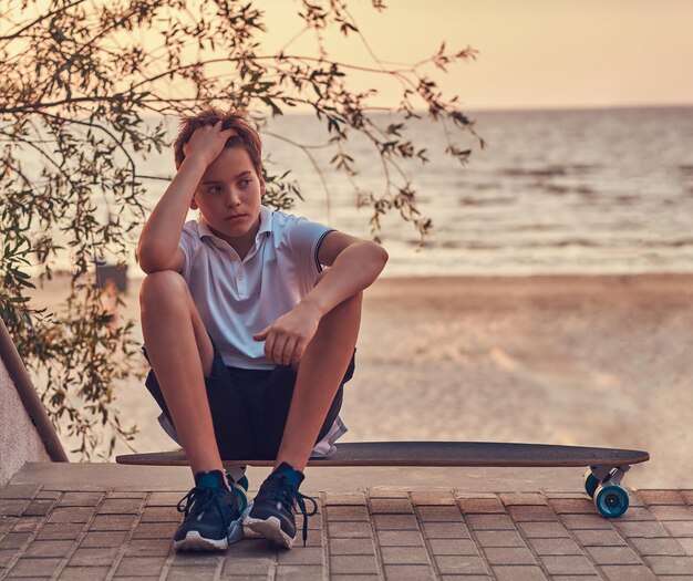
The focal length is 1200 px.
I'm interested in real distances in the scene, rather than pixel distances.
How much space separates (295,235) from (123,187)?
4.81 ft

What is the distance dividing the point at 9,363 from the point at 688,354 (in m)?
9.33

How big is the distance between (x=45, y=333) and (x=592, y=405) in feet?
20.1

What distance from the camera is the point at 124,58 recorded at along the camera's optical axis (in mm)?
4906

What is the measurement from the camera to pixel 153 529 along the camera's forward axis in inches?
138

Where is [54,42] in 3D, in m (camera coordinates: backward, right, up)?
(-4.88, -1.18, 1.01)

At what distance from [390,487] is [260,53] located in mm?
1894

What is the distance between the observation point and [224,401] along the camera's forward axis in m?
3.49

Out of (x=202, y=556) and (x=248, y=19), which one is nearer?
(x=202, y=556)

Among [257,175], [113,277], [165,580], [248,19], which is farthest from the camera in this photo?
[113,277]

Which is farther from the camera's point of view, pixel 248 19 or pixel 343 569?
pixel 248 19

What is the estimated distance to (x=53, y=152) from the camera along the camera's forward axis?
4.98m

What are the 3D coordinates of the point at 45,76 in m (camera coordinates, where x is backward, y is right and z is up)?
(-4.88, -1.22, 0.86)

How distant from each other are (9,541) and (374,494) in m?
1.16

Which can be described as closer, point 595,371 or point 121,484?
point 121,484

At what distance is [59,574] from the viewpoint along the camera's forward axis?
10.1 ft

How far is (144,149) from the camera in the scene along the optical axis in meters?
4.96

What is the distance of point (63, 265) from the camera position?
1677 cm

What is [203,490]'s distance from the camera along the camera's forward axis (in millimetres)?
3287

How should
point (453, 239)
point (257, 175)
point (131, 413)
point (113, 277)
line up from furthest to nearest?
point (453, 239) > point (131, 413) > point (113, 277) > point (257, 175)

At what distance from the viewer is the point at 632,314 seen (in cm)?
1513

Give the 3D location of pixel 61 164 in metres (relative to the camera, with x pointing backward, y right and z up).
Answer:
(-4.95, -1.17, 0.52)

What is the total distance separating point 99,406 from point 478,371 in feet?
22.7
